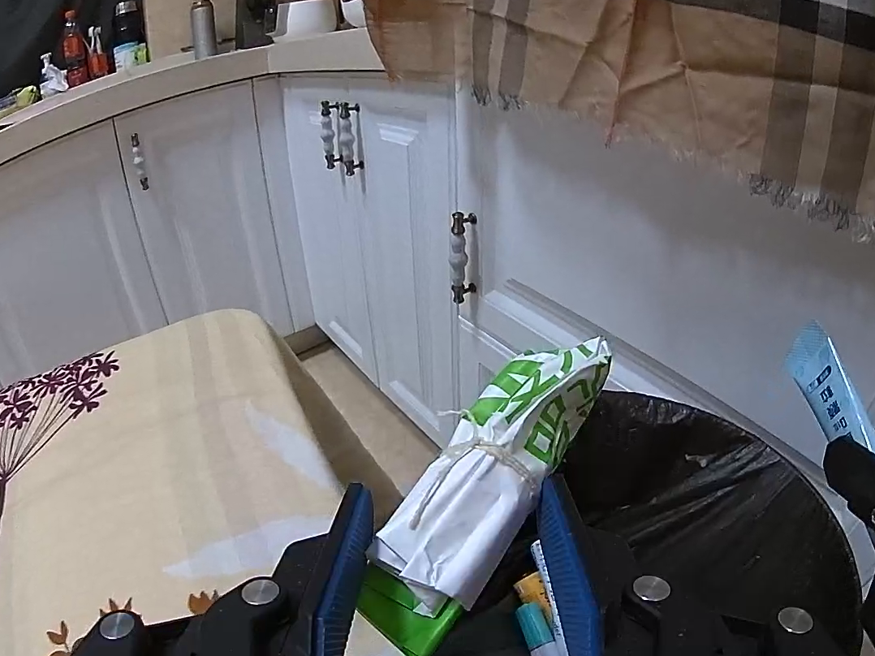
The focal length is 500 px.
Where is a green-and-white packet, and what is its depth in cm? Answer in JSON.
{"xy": [445, 539], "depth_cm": 10.2}
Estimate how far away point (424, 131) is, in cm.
56.3
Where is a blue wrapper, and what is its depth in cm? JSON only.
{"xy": [814, 364], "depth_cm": 14.5}
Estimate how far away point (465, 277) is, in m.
0.600
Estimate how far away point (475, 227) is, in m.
0.561
